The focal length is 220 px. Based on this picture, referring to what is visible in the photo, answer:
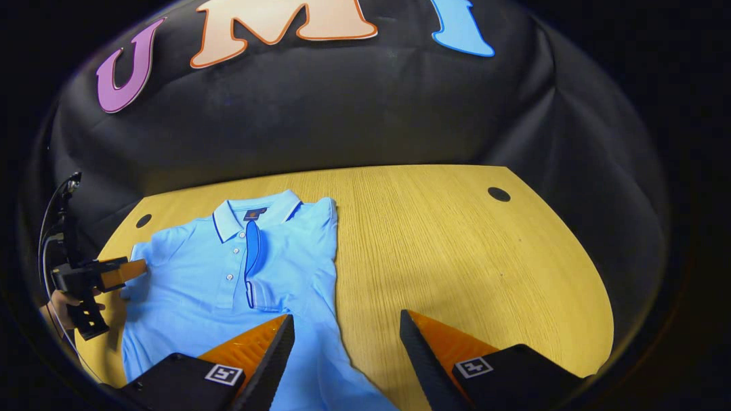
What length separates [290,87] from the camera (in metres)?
0.337

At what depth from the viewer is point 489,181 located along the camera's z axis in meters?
0.457

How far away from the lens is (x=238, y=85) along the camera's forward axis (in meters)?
0.303

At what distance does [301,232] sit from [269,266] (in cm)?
7.9

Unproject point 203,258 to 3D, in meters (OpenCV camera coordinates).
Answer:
(-0.257, 0.092, 0.265)

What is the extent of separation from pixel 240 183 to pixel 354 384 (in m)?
0.497

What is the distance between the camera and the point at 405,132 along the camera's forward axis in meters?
0.450

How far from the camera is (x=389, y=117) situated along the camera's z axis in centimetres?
41.9

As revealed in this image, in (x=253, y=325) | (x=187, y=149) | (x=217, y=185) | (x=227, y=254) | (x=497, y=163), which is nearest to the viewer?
(x=253, y=325)

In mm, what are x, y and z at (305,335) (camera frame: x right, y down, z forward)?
(-62, 157, 186)

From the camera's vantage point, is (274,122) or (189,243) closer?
(189,243)

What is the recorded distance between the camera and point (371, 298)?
0.236 metres

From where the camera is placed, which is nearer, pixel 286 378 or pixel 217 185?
pixel 286 378

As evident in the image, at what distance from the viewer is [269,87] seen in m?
0.327

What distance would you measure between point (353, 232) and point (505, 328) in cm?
27.2

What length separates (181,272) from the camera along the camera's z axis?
0.235 m

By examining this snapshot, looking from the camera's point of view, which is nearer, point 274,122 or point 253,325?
point 253,325

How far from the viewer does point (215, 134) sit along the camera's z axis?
36.2cm

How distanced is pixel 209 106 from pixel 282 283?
41.5 centimetres

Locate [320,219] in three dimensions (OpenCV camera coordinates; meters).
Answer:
(-0.070, 0.025, 0.328)

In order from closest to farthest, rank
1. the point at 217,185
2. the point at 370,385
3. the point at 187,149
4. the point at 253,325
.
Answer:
1. the point at 370,385
2. the point at 253,325
3. the point at 187,149
4. the point at 217,185

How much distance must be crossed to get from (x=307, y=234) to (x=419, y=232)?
0.172 meters

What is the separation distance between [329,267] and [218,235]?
0.214m
